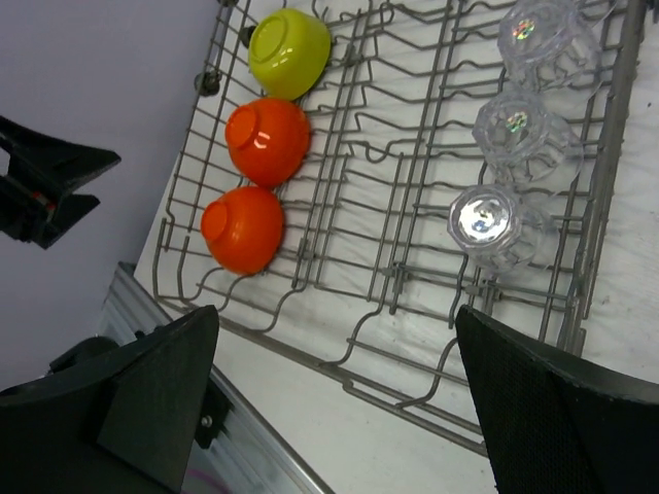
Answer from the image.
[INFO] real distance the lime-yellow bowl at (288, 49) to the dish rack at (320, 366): 349 mm.
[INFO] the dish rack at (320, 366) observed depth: 333 mm.
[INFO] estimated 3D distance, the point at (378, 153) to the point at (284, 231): 146 mm.
